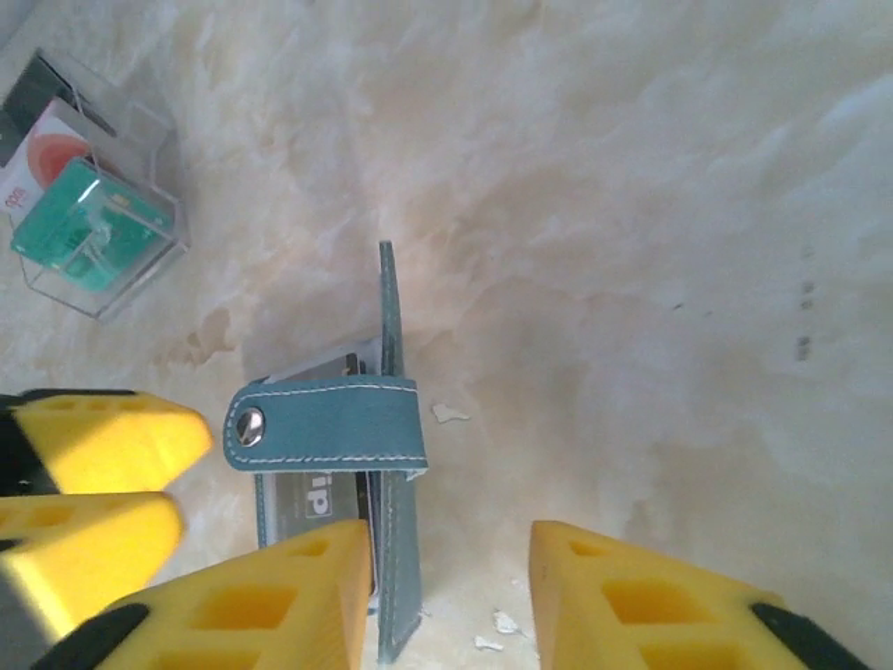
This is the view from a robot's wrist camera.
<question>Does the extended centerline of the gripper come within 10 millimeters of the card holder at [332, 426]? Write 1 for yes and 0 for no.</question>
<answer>0</answer>
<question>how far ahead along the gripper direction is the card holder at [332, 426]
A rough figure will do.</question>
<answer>Ignoring sideways offset, the card holder at [332, 426] is ahead of the fingertips along the gripper's axis by 0.04 meters.</answer>
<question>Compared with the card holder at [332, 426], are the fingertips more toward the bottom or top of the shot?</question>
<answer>The fingertips are closer to the bottom edge than the card holder at [332, 426].</answer>
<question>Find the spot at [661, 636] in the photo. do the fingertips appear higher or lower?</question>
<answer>In the photo, the fingertips appear higher than the spot at [661, 636].</answer>
